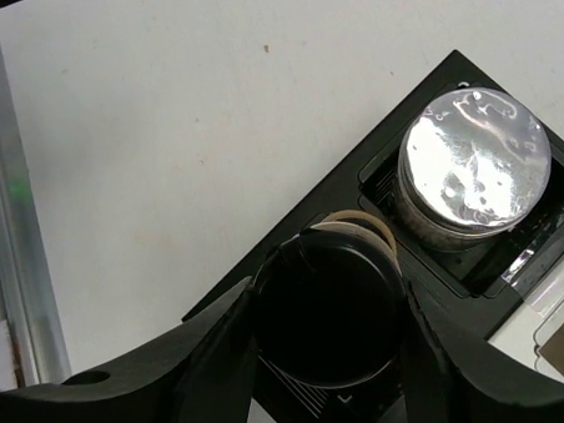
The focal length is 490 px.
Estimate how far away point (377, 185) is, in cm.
23.5
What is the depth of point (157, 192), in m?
0.371
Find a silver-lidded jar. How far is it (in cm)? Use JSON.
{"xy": [474, 154], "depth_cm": 18.7}
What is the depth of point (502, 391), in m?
0.068
